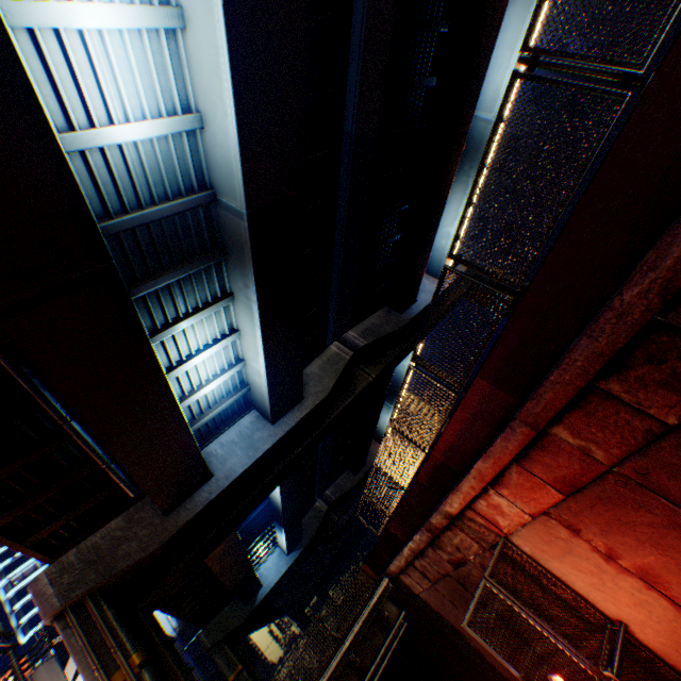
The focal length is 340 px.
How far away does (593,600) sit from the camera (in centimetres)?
704

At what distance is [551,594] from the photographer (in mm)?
7887

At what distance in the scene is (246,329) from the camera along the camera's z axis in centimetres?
1251

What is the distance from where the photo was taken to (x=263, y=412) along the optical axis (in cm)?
1619

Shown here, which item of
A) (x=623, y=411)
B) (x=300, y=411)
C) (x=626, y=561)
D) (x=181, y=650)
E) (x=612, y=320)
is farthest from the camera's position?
(x=181, y=650)

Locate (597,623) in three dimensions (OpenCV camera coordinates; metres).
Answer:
(5.51, 6.06, 7.30)

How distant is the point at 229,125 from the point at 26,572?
62175 mm

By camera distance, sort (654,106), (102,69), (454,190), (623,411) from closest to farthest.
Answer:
1. (654,106)
2. (623,411)
3. (102,69)
4. (454,190)

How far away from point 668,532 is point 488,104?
2028 cm

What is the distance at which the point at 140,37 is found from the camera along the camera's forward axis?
6648 millimetres

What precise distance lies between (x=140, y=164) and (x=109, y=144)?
0.97m

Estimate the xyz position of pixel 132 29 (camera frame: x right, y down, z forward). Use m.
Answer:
(-3.79, -5.67, 6.20)

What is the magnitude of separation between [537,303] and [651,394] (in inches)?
67.3

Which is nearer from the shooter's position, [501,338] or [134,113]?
[501,338]

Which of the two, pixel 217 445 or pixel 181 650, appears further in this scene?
pixel 181 650

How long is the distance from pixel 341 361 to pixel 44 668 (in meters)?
23.1

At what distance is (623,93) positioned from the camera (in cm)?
326

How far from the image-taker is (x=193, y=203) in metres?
8.83

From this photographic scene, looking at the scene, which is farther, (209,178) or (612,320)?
(209,178)

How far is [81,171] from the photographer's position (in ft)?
23.0

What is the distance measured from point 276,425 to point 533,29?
1550cm

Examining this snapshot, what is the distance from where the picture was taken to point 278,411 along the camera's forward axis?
16125 mm

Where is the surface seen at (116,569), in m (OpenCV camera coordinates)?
(-7.81, 8.00, 11.88)
